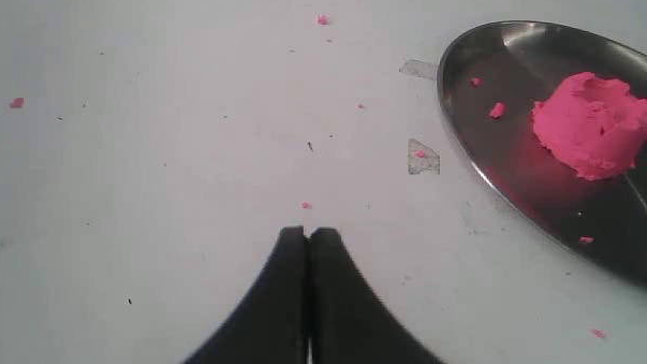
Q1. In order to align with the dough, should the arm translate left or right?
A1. right

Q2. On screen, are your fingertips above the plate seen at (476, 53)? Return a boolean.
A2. false

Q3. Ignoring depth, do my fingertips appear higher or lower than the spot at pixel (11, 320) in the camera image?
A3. higher

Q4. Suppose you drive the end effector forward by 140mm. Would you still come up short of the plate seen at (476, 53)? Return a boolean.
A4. true

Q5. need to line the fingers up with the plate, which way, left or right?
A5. right

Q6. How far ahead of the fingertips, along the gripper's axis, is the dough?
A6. 208mm

